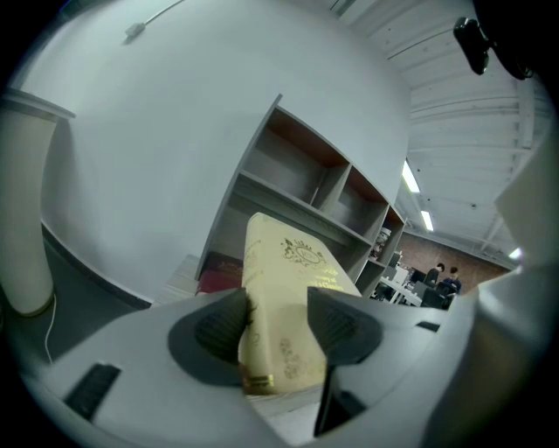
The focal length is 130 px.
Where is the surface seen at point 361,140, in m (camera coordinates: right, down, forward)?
(0.429, -0.443, 0.562)

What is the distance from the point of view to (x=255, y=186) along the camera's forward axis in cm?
42.6

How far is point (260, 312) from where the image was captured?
0.09m

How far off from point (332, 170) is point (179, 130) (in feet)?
1.90

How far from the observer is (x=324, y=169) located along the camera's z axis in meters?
0.51

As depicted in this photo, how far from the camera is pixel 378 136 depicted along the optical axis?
1.968ft

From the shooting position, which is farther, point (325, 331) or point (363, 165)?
point (363, 165)

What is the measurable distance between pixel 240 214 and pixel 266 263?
37.0 cm

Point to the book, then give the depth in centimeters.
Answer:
(289, 290), 10.9 centimeters

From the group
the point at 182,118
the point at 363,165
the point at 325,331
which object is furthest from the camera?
the point at 363,165

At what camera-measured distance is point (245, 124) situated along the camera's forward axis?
0.40 meters

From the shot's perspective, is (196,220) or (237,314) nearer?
(237,314)

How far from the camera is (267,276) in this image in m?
0.11

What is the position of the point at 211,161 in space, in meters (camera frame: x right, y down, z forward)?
(-0.230, -0.213, 0.393)

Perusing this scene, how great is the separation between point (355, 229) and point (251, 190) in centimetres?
54.0

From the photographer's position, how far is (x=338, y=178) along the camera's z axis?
16.71 inches

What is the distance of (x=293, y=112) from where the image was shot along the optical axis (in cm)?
43.5

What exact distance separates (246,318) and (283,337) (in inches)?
1.32
